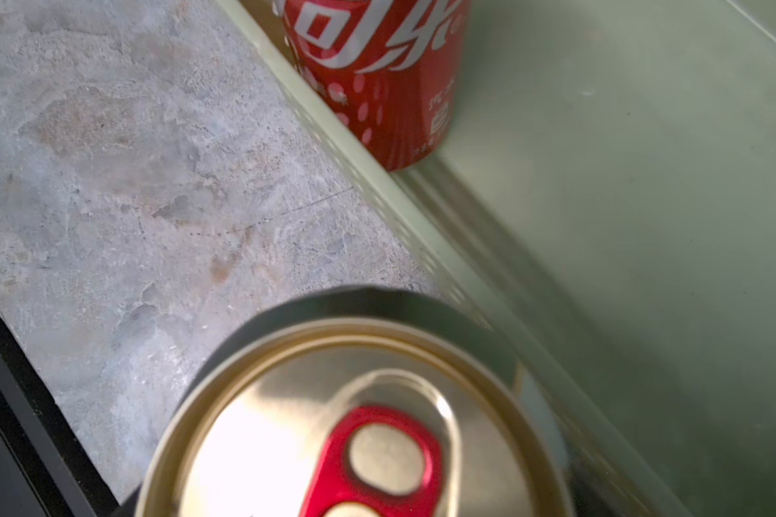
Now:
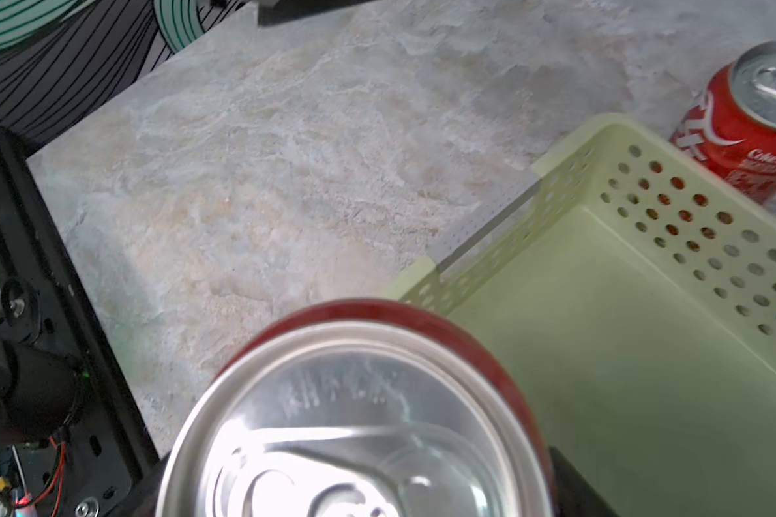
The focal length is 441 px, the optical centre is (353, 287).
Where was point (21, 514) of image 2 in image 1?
out of view
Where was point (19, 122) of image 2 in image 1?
out of view
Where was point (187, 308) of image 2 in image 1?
out of view
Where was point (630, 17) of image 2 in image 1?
out of view
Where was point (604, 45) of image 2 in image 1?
out of view
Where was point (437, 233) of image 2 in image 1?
out of view
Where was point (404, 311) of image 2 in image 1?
moved
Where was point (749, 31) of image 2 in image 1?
out of view
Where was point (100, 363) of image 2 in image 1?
out of view
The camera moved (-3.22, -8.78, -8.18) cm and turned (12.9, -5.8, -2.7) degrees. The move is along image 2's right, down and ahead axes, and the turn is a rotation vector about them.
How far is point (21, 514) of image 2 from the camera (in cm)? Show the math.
Match in image 1: out of view, so can't triangulate
Estimated depth ≈ 31.0 cm
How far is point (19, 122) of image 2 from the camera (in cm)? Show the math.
Match in image 1: out of view, so can't triangulate
Estimated depth ≈ 48.6 cm
